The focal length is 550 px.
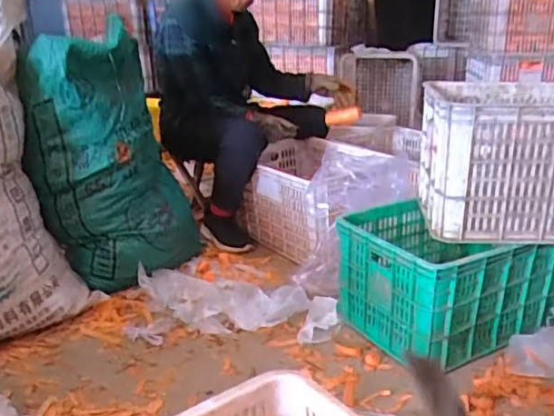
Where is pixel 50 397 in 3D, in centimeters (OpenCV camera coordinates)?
(-45.5, 38.3, 112.1)

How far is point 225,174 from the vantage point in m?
1.852

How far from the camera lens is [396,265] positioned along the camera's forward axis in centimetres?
110.2

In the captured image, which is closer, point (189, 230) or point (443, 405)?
point (443, 405)

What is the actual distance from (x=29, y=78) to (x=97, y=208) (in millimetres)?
336

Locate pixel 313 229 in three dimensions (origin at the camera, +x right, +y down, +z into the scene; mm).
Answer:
(107, 63, 1583)

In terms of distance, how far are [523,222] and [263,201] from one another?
0.858 m

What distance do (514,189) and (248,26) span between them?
1.175 m

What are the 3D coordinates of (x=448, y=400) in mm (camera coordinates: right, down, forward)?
(94, 105, 291)

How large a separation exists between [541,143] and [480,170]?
0.397 ft

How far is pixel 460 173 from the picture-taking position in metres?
1.084

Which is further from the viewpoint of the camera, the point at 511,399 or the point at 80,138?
the point at 80,138

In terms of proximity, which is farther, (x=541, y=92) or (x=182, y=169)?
(x=182, y=169)

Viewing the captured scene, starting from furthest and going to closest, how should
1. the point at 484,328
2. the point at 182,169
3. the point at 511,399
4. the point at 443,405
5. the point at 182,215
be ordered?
the point at 182,169 → the point at 182,215 → the point at 484,328 → the point at 511,399 → the point at 443,405

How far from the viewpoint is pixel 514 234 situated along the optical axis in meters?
1.093

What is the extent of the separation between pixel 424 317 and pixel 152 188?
2.665 ft

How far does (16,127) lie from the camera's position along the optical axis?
1.322 meters

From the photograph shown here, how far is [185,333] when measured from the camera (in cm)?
129.8

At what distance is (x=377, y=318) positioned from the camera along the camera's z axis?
119.7cm

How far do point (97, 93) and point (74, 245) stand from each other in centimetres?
39.8

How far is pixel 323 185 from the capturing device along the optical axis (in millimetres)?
1476

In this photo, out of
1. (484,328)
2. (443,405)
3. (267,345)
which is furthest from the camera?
(267,345)

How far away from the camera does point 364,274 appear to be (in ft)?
3.958
